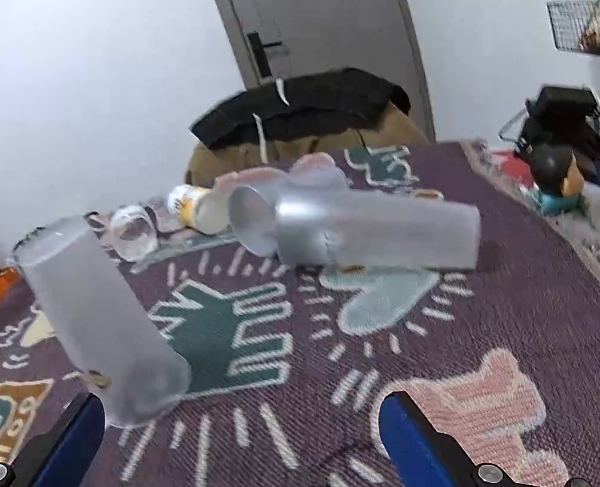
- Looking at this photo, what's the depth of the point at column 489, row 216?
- The point at column 489, row 216 sits about 15.8 inches away.
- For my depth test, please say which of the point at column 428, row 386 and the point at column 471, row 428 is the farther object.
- I think the point at column 428, row 386.
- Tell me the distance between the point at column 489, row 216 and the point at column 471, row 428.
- It's about 11.2 inches.
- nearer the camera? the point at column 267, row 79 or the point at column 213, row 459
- The closer one is the point at column 213, row 459.
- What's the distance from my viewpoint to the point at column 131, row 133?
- 69.6 inches from the camera.
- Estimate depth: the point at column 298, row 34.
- Approximately 63.0 inches.
